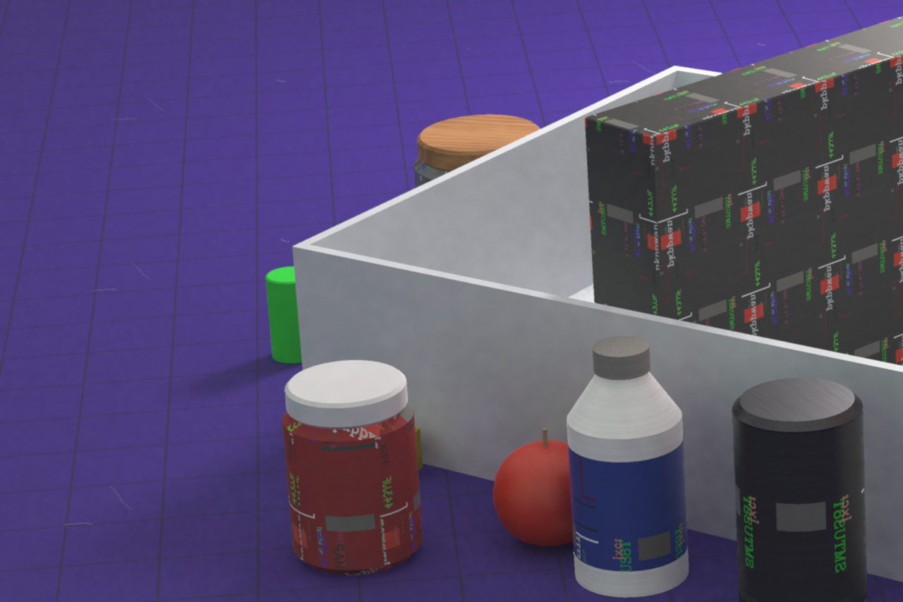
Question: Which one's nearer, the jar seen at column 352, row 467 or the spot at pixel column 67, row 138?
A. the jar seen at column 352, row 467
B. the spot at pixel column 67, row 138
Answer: A

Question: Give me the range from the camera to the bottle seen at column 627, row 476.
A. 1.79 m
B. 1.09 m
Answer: A

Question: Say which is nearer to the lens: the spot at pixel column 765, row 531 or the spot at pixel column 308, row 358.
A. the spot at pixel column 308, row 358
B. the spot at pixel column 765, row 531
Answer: B

